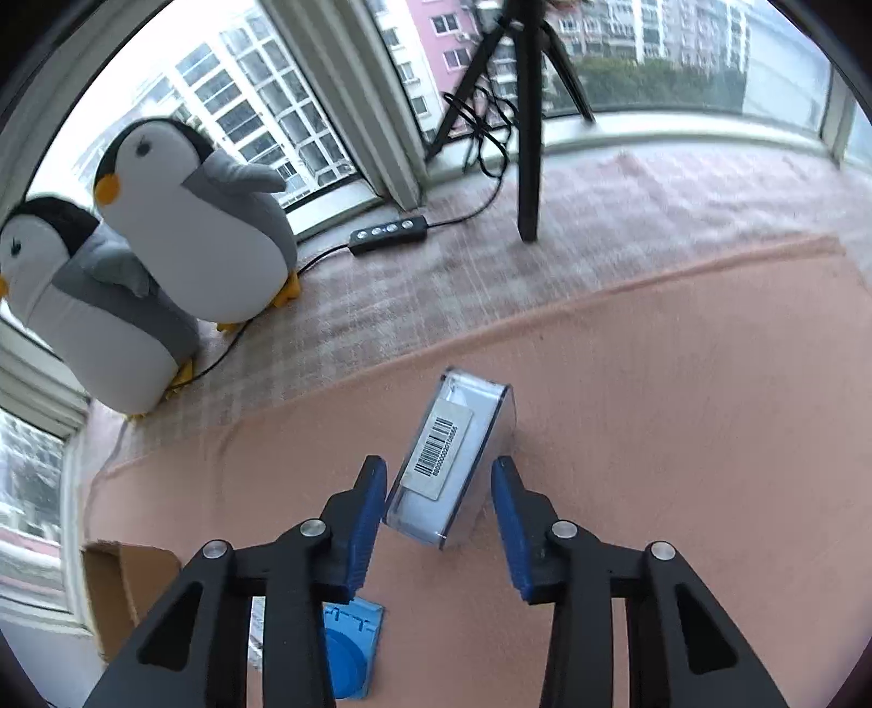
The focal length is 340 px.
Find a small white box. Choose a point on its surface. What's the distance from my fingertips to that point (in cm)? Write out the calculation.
Where the fingertips would meet: pixel (440, 471), depth ≈ 12.9 cm
Small white box: pixel (437, 498), depth ≈ 11.2 cm
Ahead = object depth − fingertip depth = 11.2 − 12.9 = -1.7 cm
Right of the fingertips ≈ -0.1 cm
Down from the fingertips ≈ 0.5 cm
Total distance = √(ahead² + right² + down²) = √((-1.7)² + (-0.1)² + 0.5²) = 1.8 cm
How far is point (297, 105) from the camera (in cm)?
21.3
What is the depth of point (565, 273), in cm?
21.2
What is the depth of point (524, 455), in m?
0.174
